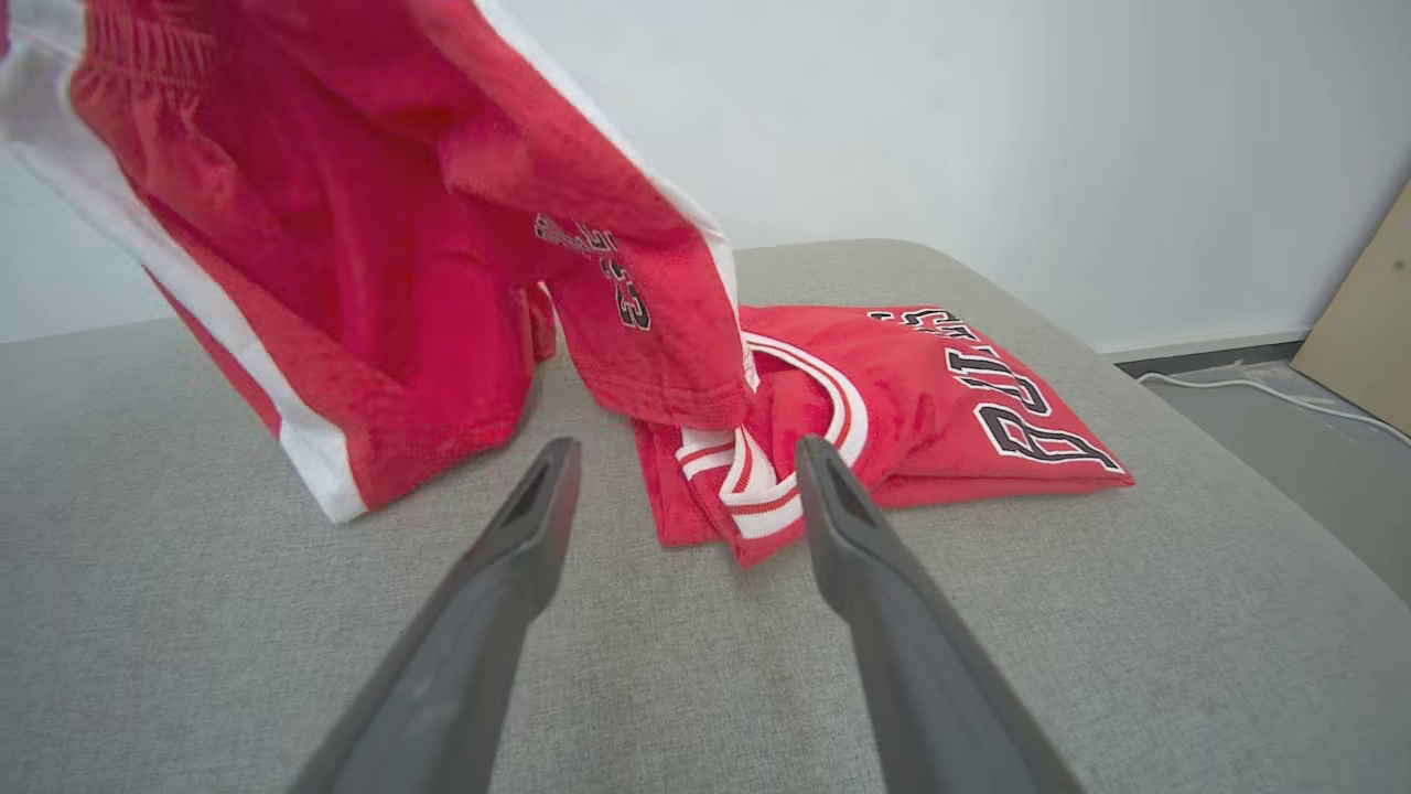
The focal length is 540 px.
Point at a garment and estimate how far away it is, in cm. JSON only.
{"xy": [948, 426], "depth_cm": 22.3}
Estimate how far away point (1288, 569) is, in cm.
21.8
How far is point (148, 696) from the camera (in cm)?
17.1
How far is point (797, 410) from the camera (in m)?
0.22
